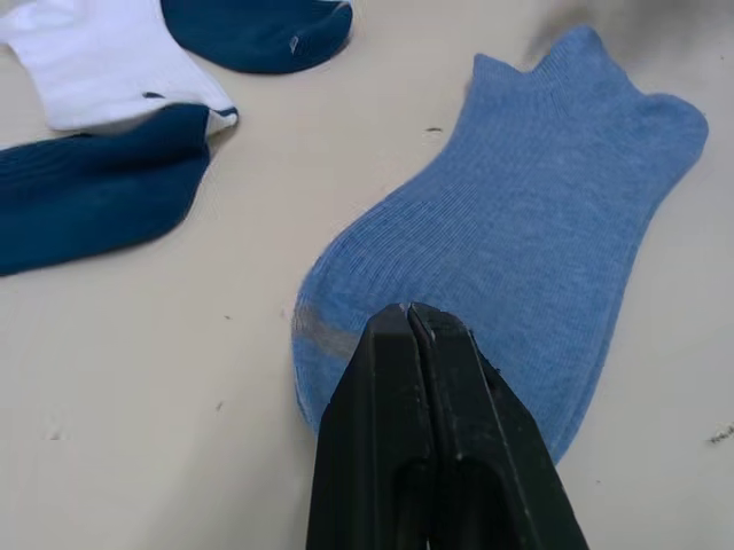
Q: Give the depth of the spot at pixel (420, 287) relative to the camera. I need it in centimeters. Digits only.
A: 12.3
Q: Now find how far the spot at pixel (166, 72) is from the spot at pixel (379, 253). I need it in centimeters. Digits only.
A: 18.5
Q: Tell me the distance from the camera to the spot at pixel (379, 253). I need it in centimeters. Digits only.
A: 13.0
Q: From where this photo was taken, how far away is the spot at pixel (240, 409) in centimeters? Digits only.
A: 12.2
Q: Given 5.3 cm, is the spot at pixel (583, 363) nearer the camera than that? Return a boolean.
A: False
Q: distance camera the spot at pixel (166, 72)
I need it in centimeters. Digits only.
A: 24.0
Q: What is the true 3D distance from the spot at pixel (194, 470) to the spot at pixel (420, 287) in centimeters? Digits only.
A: 7.5
